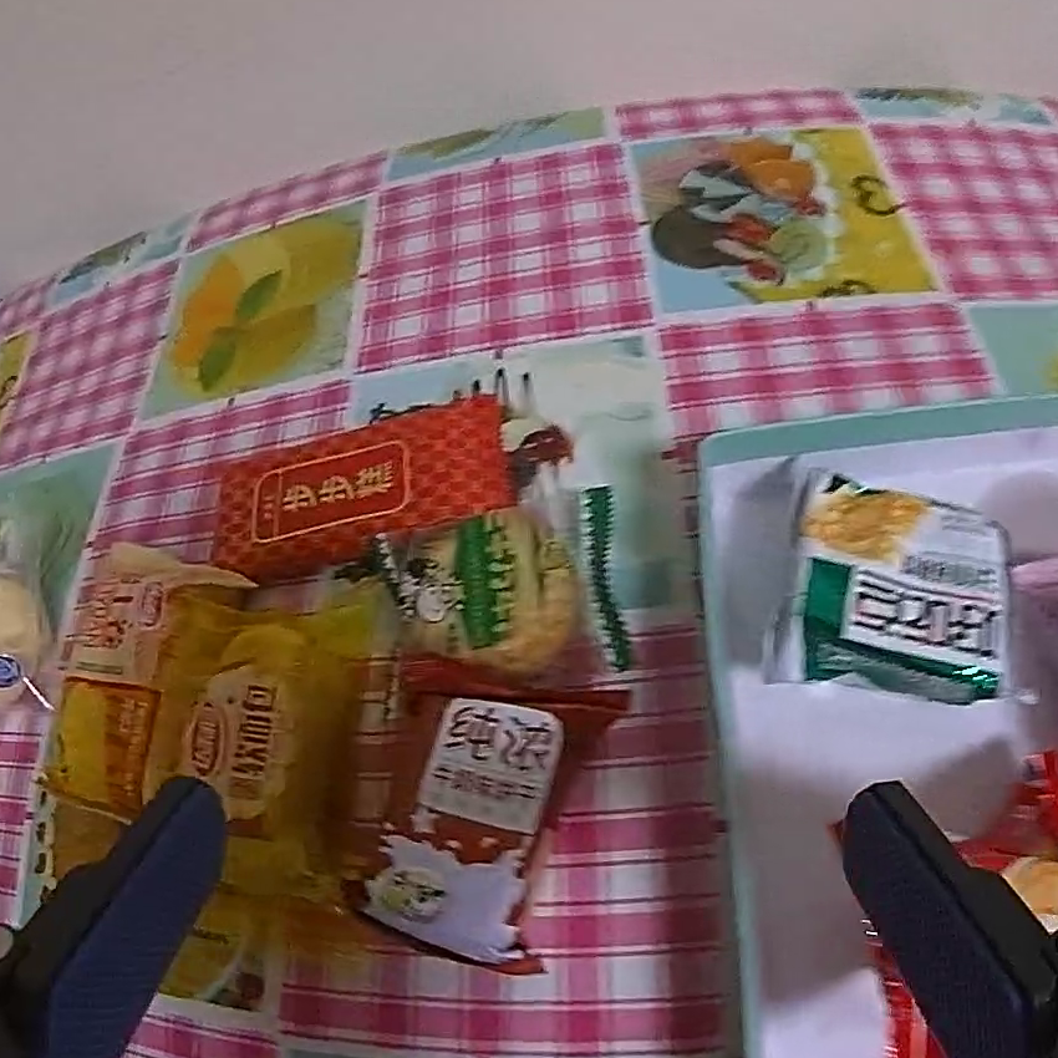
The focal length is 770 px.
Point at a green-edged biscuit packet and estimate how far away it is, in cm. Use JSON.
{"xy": [503, 594], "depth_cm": 21.7}
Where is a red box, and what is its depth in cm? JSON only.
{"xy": [366, 494], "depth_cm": 26.0}
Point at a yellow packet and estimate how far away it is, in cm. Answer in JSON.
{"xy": [217, 731], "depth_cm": 18.5}
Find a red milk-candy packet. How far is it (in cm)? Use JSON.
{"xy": [478, 805], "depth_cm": 18.3}
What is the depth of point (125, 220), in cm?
41.4
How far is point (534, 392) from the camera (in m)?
0.280
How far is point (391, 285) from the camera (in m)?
0.326
